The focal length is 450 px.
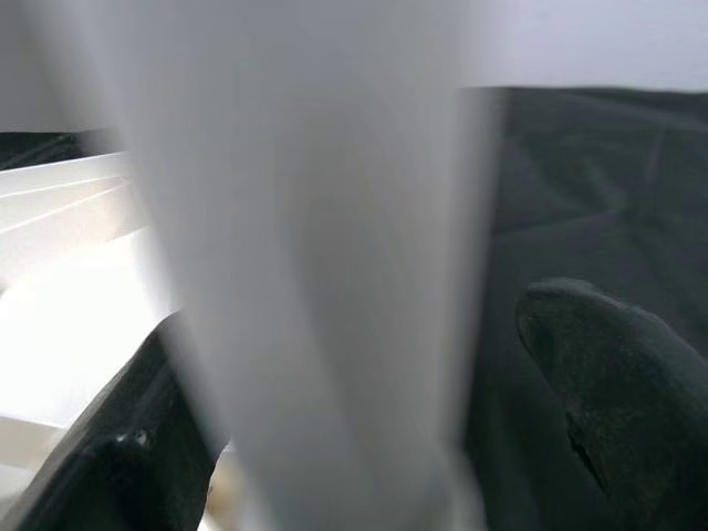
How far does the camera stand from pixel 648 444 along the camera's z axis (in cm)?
6.3

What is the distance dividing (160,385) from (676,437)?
0.072 meters

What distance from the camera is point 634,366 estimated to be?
6.5 centimetres

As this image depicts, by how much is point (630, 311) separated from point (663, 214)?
0.730ft

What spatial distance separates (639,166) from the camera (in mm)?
318

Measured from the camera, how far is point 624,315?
0.267ft

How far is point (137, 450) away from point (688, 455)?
0.237ft

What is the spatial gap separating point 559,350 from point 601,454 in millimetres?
18

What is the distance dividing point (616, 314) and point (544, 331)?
0.012 meters

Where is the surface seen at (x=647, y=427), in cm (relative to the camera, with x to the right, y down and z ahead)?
(4.1, 2.4, 6.2)

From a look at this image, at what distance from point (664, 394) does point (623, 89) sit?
49.0cm

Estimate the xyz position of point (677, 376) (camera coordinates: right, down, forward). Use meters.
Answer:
(0.044, 0.016, 0.060)

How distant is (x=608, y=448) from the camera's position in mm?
71

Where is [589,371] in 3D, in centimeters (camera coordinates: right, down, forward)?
(3.8, 1.8, 7.2)

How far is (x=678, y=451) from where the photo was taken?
0.195 feet

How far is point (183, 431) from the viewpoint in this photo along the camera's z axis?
6.8cm

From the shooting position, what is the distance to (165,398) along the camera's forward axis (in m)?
0.065

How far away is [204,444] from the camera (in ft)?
0.263
